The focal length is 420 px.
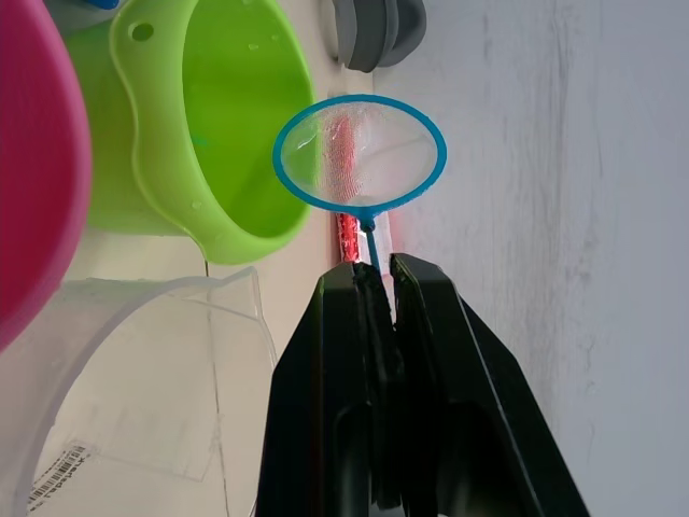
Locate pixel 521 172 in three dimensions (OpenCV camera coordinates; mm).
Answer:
(257, -120, 610)

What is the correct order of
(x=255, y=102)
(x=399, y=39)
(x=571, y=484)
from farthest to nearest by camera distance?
(x=399, y=39) > (x=255, y=102) > (x=571, y=484)

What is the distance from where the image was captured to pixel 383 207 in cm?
17.1

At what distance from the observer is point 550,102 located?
1.930 ft

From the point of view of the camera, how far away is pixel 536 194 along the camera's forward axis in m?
0.61

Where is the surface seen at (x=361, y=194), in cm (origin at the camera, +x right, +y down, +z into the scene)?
(0.7, -2.5, 17.2)

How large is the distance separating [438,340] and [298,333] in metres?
0.02

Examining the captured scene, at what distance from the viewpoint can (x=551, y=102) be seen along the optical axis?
1.928 ft

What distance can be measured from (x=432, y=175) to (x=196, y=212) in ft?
0.31

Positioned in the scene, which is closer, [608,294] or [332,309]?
[332,309]

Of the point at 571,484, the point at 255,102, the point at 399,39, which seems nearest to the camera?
the point at 571,484

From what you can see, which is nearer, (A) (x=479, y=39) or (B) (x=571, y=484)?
(B) (x=571, y=484)

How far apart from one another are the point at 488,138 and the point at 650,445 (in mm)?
490

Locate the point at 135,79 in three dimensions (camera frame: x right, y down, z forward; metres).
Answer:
(-0.070, -0.059, 0.140)

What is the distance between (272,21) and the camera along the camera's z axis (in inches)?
7.53

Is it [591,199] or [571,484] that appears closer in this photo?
[571,484]

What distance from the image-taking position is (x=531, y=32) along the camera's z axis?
23.12 inches

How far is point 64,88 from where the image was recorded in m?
0.10

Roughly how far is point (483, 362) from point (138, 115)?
13.7 cm

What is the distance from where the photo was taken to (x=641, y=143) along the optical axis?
55.2cm

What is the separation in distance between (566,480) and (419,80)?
66.5 centimetres

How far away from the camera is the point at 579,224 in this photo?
591mm

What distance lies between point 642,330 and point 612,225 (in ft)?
0.49
